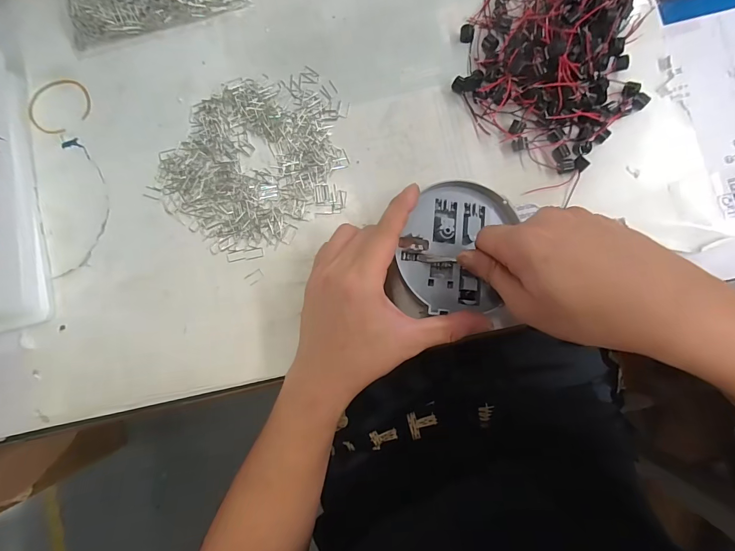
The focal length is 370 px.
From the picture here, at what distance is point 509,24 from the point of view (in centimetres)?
31.3

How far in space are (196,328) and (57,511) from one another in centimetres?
114.3

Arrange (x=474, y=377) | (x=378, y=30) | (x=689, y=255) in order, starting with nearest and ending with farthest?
(x=689, y=255)
(x=378, y=30)
(x=474, y=377)

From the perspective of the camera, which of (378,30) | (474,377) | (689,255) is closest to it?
(689,255)

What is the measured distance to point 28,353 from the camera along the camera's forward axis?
32.7 centimetres

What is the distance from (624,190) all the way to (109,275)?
44.6 centimetres

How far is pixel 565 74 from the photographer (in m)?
0.29

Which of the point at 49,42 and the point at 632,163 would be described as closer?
the point at 632,163

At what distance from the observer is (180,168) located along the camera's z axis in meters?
0.33

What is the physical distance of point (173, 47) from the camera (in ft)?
1.12

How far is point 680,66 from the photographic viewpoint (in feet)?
1.01

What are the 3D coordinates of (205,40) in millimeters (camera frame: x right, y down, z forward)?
(-148, -216, 340)

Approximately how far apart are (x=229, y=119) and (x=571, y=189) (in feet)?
0.99

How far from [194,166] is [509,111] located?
0.914 feet

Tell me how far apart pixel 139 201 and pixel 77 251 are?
0.07 metres

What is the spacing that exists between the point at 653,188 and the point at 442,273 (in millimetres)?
191

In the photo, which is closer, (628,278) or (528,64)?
(628,278)

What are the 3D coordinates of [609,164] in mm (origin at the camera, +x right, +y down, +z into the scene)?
(202, -92, 307)

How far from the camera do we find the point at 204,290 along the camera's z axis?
321 millimetres

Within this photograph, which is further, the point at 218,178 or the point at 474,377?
the point at 474,377

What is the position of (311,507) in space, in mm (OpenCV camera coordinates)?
(-47, 195, 313)

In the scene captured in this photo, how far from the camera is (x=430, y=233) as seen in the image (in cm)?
28.9

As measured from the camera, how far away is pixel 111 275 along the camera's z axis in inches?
12.91
